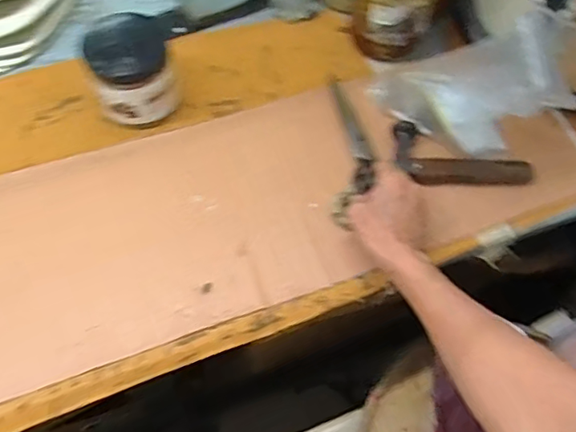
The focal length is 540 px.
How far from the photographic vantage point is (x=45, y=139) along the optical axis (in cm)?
60.9

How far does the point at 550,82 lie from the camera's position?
48.1 centimetres

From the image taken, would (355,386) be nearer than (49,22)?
No

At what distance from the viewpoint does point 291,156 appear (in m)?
0.599

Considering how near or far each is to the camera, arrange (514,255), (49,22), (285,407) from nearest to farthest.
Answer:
(49,22) < (514,255) < (285,407)

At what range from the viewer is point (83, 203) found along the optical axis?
0.567 meters

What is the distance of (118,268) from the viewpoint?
545 millimetres

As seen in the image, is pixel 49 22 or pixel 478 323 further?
pixel 49 22

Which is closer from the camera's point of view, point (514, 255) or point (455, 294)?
point (455, 294)

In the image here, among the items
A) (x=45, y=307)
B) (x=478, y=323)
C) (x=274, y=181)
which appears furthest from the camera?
(x=274, y=181)

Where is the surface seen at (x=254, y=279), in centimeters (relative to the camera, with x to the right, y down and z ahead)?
(-3.2, 6.2, 53.8)

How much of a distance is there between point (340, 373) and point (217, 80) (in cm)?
79.4

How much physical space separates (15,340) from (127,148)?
21.7 cm

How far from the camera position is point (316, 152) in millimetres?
598

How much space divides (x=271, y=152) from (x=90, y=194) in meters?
0.198

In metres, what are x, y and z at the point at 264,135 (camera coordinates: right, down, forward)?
(-0.027, -0.093, 0.613)

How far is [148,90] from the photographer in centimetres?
57.6

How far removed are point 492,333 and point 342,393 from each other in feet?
2.978

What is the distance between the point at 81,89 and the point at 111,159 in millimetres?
114

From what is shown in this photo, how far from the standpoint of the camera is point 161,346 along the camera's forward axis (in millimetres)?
507

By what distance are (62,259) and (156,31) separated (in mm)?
251

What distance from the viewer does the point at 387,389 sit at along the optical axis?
0.700 m

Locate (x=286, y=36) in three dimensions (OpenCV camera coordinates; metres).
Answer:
(-0.001, -0.235, 0.692)
